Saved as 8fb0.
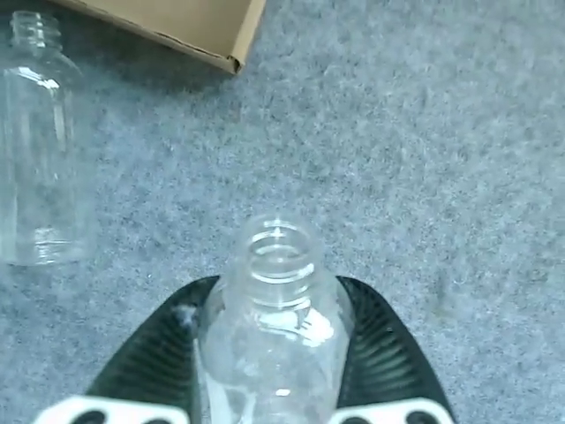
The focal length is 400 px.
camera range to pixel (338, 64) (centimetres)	21.2
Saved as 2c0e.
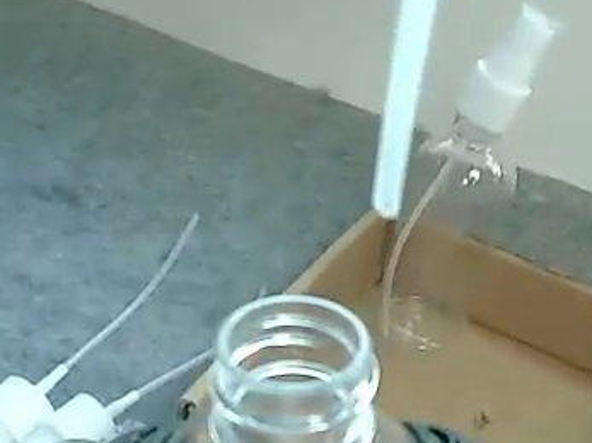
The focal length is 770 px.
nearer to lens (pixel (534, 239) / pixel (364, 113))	pixel (534, 239)
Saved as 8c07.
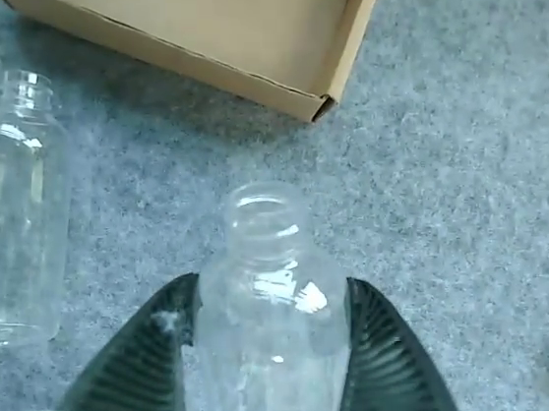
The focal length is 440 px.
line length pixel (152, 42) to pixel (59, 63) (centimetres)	5.7
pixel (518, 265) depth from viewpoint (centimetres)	22.7
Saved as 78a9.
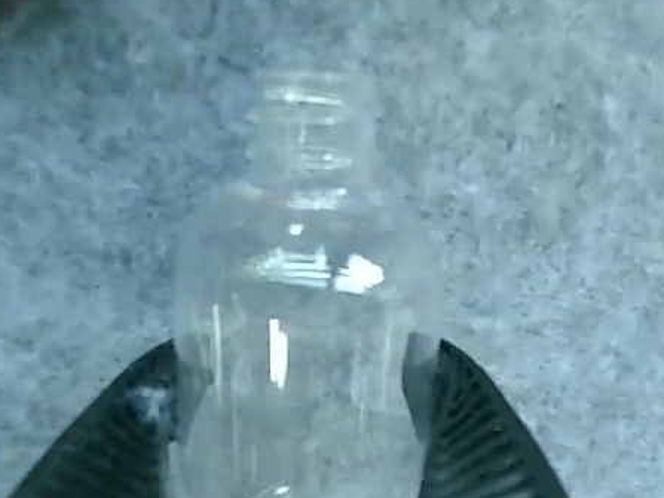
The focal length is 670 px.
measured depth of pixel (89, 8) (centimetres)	12.1
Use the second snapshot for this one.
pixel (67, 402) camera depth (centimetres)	26.7
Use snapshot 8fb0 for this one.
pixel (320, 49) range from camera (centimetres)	20.9
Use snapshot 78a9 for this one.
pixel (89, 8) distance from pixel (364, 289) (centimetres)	7.2
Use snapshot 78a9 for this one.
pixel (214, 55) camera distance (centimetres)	12.5
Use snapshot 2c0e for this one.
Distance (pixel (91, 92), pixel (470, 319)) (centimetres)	27.1
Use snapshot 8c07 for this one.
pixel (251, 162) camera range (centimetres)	21.7
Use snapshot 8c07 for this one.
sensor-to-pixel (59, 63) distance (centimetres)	21.1
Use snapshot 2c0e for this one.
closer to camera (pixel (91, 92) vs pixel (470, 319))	pixel (470, 319)
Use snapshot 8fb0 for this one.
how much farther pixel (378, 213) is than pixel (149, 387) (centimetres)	15.1
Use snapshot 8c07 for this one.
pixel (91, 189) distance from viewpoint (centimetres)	20.9
